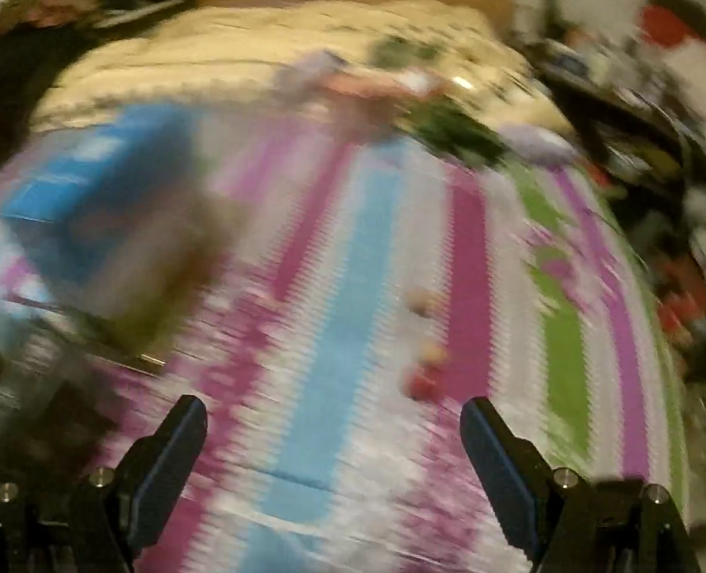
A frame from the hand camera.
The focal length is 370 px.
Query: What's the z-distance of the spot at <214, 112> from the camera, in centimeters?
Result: 67 cm
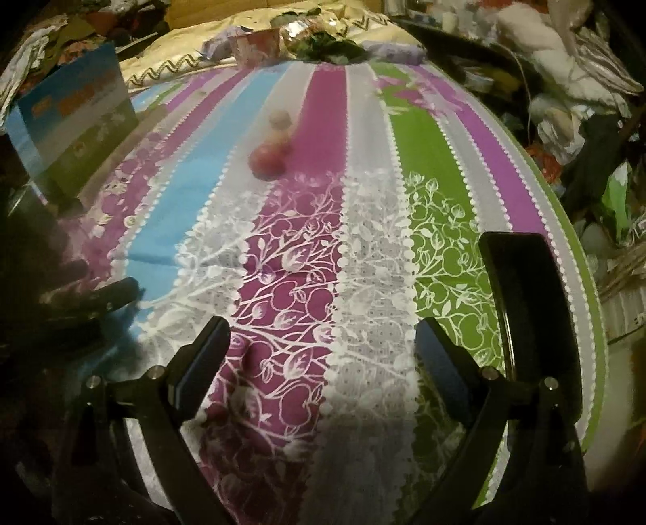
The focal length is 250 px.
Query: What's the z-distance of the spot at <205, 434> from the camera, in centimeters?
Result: 10 cm
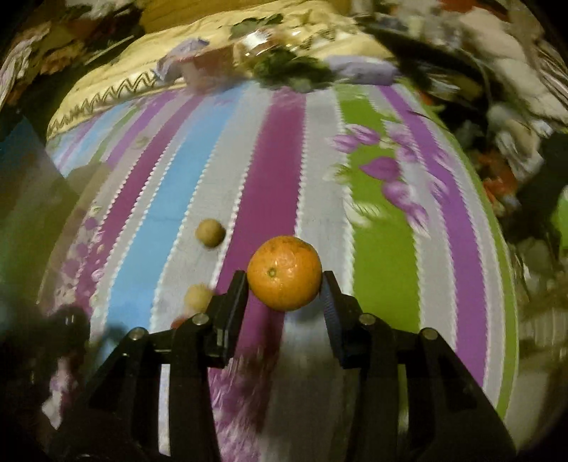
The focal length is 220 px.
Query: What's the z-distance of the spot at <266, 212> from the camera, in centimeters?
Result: 21 cm
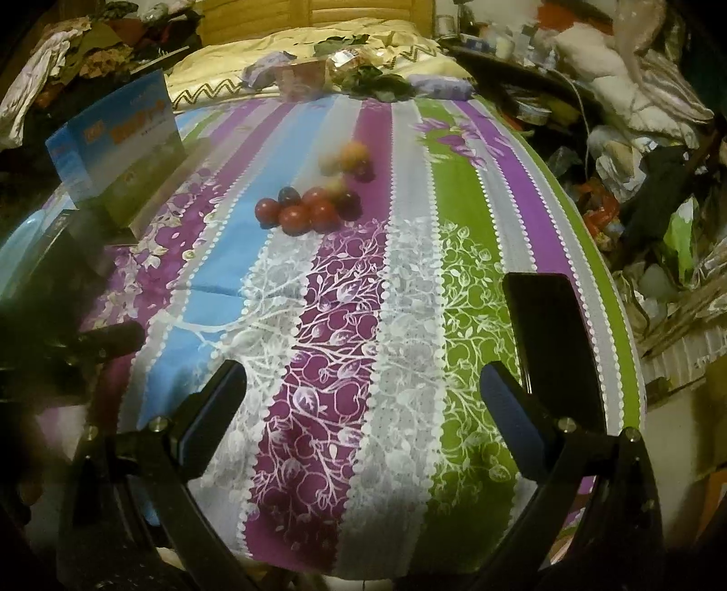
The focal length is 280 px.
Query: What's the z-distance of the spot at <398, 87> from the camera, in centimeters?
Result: 50 cm
